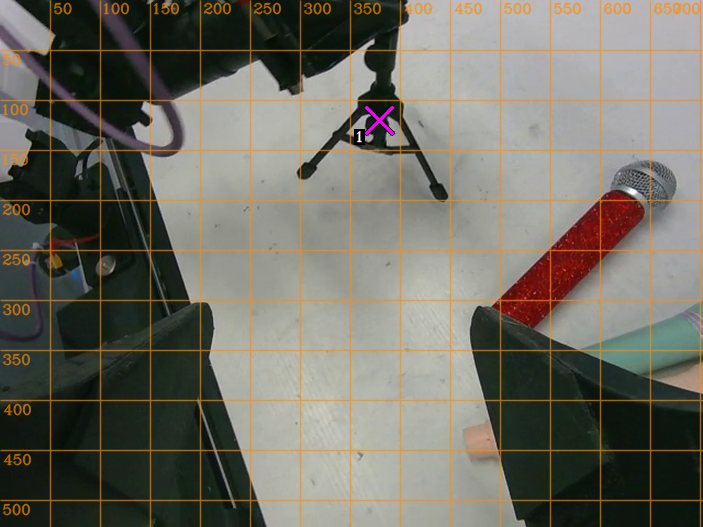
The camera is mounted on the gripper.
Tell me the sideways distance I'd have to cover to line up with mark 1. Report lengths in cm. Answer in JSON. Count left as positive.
{"left_cm": -3.3}
